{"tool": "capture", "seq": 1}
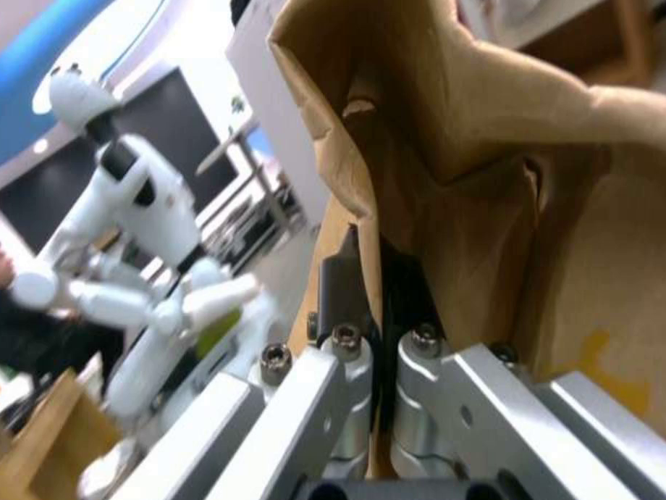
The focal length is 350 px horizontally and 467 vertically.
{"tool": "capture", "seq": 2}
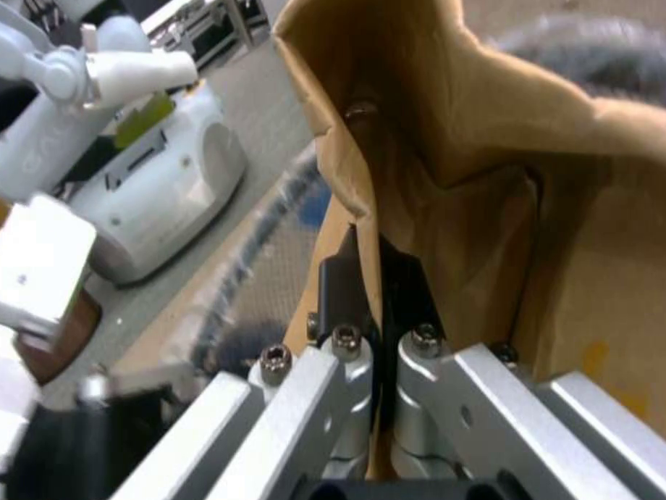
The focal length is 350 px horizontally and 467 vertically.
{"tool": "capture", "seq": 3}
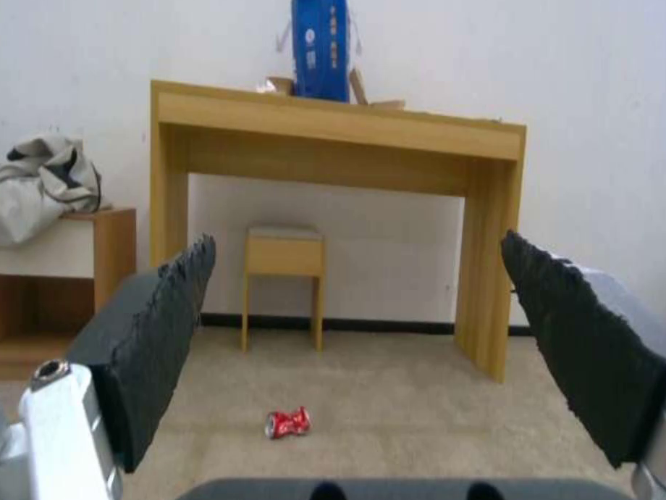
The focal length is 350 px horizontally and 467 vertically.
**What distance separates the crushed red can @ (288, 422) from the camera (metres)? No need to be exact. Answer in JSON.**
{"result_m": 1.0}

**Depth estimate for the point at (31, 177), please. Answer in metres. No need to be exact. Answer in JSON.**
{"result_m": 1.2}

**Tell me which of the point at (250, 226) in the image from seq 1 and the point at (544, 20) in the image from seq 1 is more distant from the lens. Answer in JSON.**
{"result": "point at (250, 226) in the image from seq 1"}

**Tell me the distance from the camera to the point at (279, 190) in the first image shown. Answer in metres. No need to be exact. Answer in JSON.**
{"result_m": 3.0}

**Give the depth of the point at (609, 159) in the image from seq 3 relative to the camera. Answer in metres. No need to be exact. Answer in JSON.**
{"result_m": 1.9}

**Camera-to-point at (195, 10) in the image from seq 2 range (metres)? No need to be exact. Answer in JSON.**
{"result_m": 2.4}

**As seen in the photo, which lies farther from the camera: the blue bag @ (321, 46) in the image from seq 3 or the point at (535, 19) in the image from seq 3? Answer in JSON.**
{"result": "point at (535, 19) in the image from seq 3"}

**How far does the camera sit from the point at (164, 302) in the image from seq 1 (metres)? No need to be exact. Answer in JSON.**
{"result_m": 1.1}

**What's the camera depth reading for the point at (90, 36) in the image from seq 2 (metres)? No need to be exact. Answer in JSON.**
{"result_m": 0.8}

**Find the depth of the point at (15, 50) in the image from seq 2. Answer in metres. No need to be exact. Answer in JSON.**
{"result_m": 0.8}

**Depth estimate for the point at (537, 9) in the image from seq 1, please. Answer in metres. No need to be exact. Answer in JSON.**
{"result_m": 1.2}

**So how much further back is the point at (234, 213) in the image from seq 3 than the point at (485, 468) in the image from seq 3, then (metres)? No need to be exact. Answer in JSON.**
{"result_m": 0.7}

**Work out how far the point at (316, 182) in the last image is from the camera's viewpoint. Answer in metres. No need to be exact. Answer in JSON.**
{"result_m": 1.6}

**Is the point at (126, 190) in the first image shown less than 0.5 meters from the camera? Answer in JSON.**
{"result": false}

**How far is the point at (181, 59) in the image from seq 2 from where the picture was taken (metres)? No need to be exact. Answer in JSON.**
{"result_m": 1.0}

